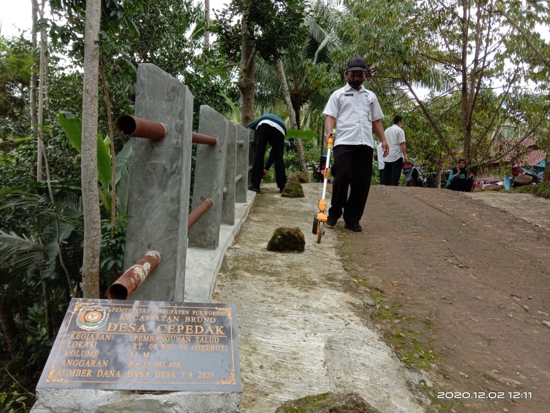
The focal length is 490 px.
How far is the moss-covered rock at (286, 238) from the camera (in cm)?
420.3
